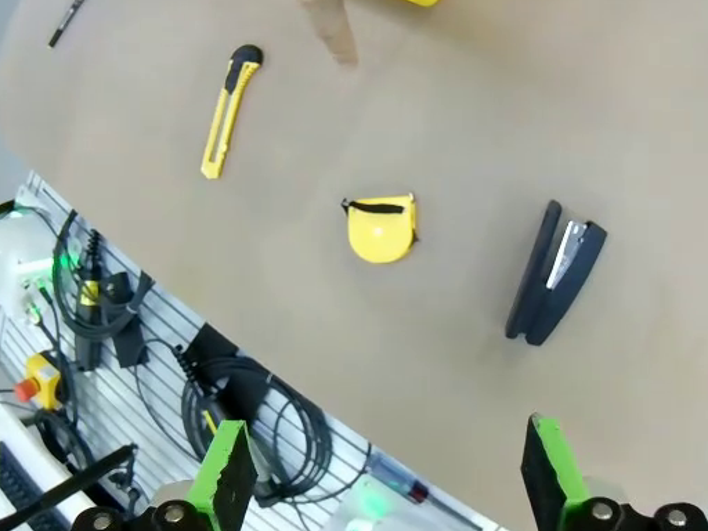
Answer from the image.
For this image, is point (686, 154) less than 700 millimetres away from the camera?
yes

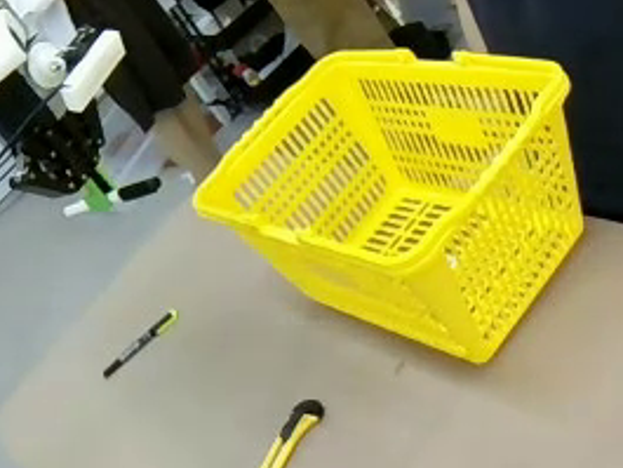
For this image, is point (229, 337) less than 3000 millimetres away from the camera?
yes

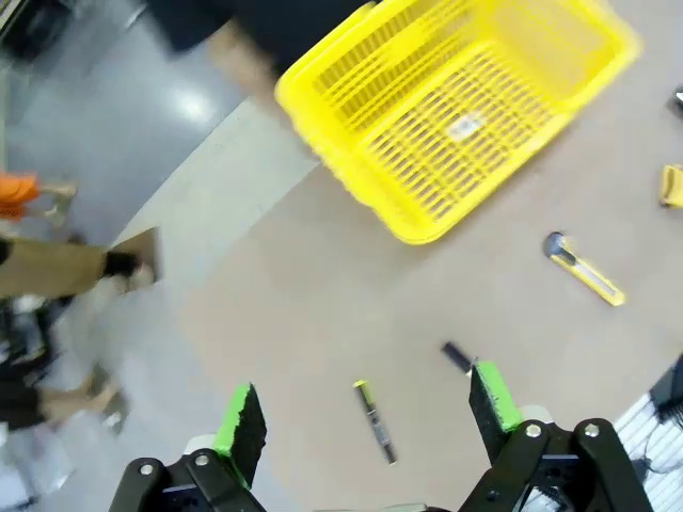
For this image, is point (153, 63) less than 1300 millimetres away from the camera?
no

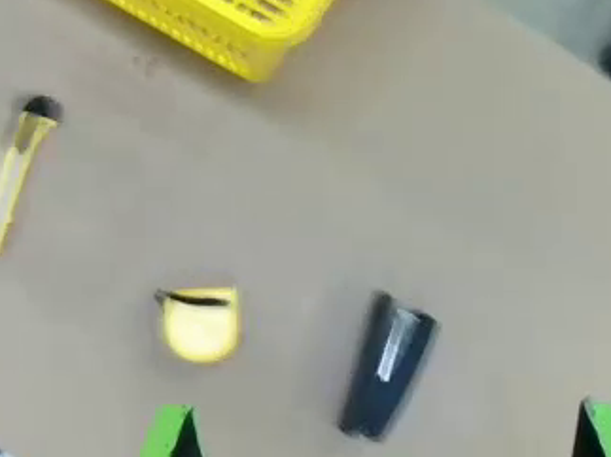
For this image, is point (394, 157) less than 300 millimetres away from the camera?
no

